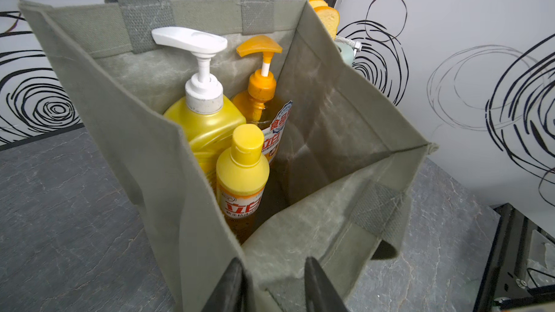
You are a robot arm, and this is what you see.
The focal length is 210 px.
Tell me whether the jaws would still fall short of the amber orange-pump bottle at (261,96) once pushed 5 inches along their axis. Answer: Yes
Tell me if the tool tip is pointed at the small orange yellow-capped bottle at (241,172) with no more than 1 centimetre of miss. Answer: No
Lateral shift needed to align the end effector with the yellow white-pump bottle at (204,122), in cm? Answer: For the yellow white-pump bottle at (204,122): 7 centimetres to the left.
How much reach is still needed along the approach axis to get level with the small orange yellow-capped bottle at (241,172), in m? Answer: Approximately 0.10 metres.
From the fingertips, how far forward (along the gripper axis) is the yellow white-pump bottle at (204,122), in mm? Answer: Around 129 millimetres to go.
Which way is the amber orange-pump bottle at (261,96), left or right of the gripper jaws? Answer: Left, judging by the image.
